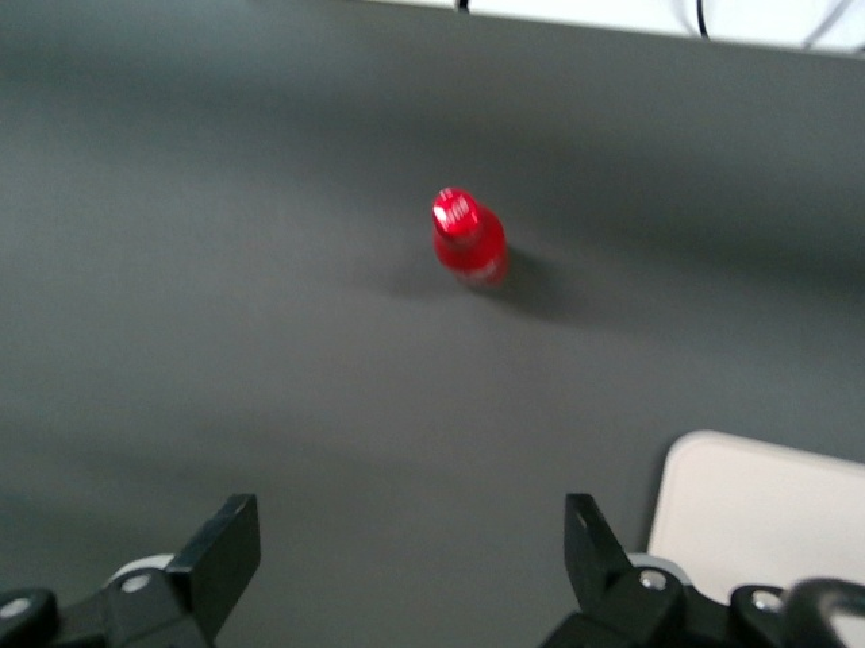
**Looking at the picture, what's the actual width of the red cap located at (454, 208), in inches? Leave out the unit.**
1.1

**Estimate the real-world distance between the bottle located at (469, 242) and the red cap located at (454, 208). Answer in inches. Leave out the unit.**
1.0

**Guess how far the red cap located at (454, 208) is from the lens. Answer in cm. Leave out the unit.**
30.3

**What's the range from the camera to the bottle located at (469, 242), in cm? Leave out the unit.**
31.9

